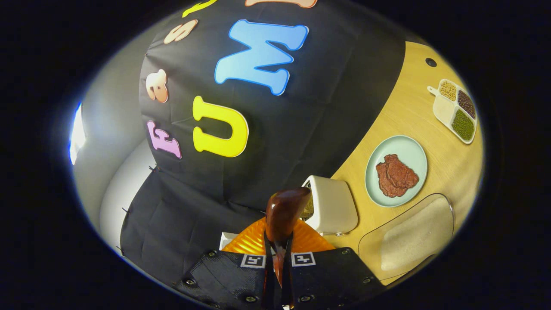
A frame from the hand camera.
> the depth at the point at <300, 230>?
0.101 m
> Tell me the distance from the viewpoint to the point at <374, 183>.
0.325 m
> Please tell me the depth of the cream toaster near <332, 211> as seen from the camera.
0.346 m
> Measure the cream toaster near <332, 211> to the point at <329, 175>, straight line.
0.299 m
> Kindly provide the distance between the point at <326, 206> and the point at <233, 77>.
0.561 m
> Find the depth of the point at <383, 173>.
0.295 m
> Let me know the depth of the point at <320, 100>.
0.412 m
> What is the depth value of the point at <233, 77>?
0.390 m
